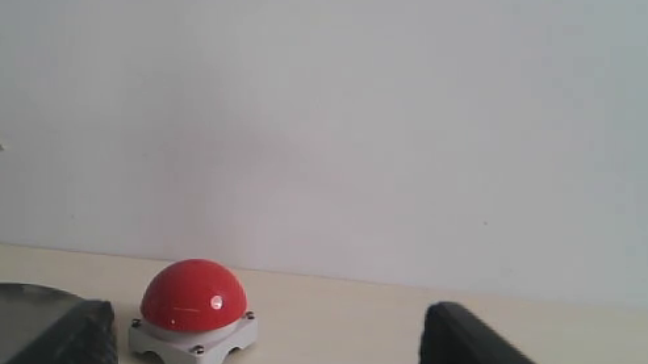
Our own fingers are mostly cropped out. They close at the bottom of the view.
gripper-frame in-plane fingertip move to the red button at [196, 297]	left: 54 millimetres; down: 208 millimetres
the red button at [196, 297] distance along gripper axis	356 millimetres
